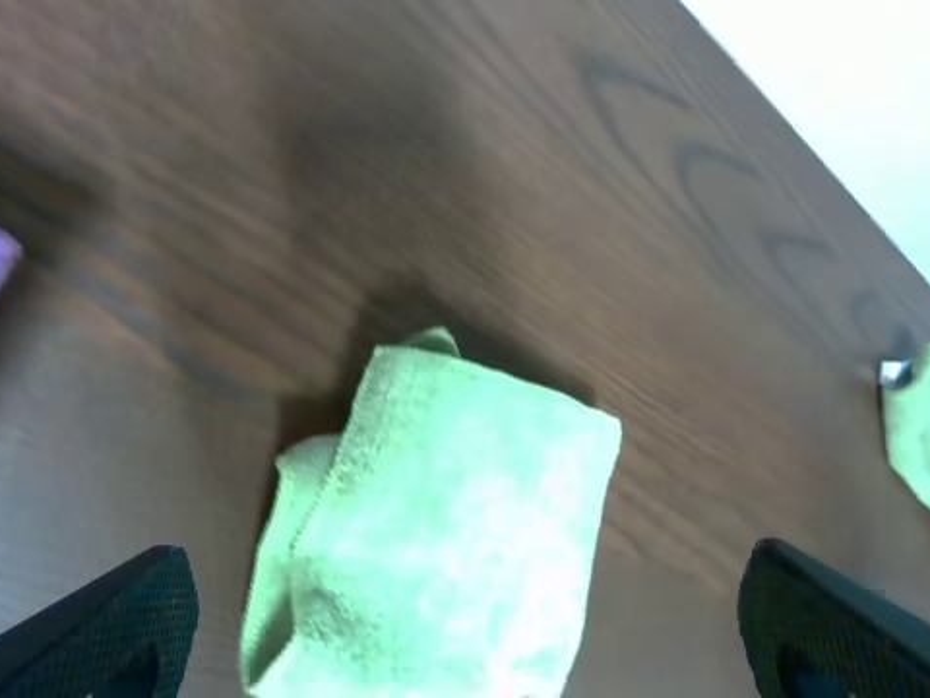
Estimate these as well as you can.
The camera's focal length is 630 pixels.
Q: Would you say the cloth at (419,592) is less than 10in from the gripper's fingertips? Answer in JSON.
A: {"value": true}
